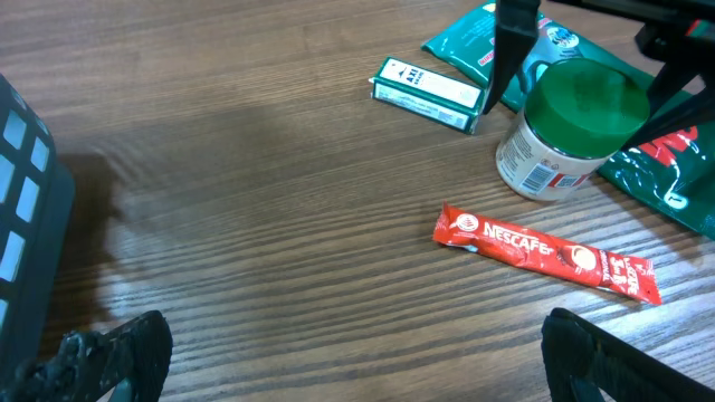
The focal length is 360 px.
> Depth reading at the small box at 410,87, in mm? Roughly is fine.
about 301 mm
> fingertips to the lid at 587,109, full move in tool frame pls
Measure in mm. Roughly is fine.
right by 136 mm; up by 27 mm; forward by 146 mm
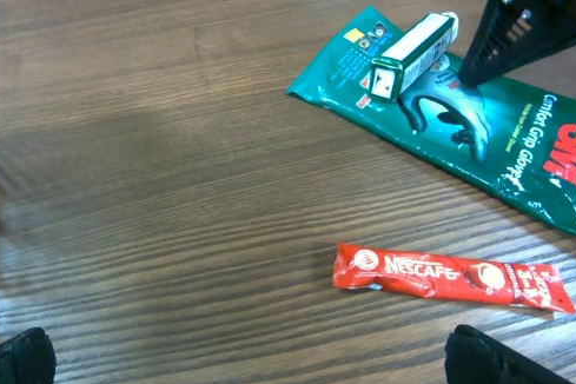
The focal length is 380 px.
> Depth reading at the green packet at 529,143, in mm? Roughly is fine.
about 296 mm
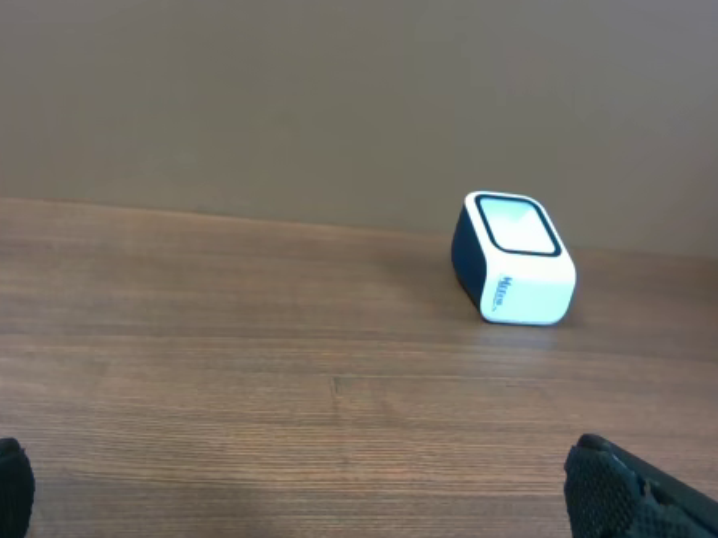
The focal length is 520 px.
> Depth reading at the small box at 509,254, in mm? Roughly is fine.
about 467 mm
